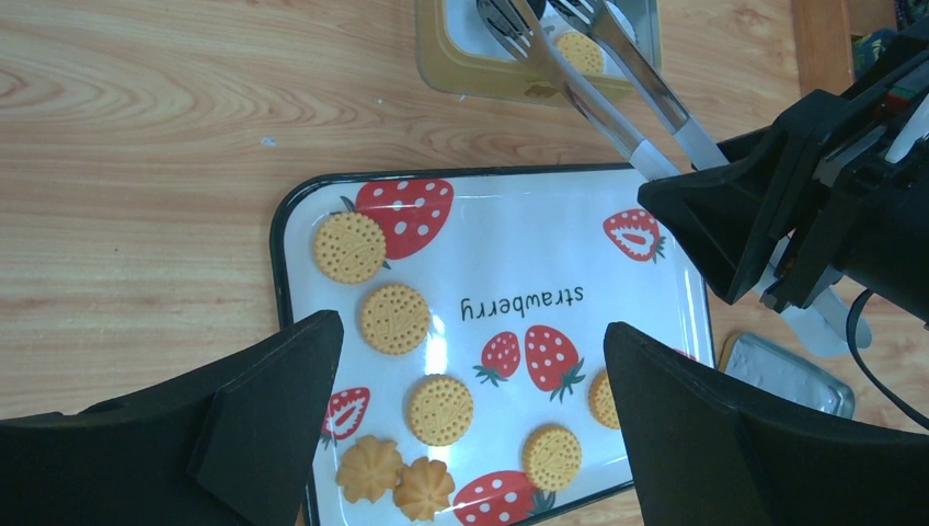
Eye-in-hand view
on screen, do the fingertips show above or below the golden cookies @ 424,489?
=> above
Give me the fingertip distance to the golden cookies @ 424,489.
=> 22.5 centimeters
